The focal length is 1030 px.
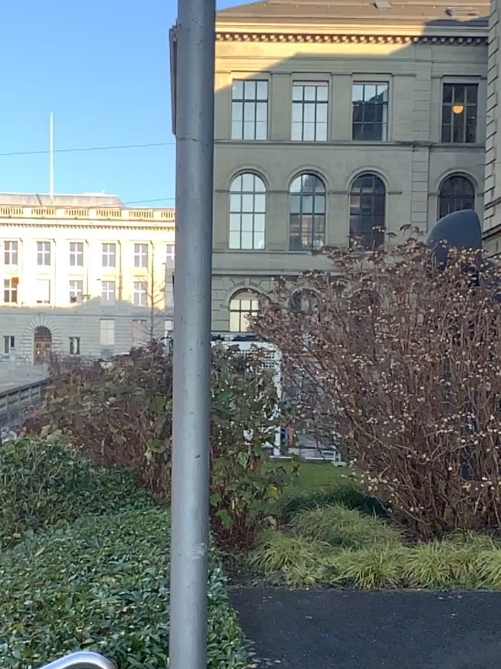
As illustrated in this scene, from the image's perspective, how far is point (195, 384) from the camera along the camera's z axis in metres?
2.97

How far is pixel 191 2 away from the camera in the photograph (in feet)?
9.79

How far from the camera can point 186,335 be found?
2.99 m

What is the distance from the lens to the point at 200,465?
2990mm

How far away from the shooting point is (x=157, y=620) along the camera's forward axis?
4.28 m

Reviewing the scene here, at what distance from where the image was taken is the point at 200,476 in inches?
118

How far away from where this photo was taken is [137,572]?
4.91 m
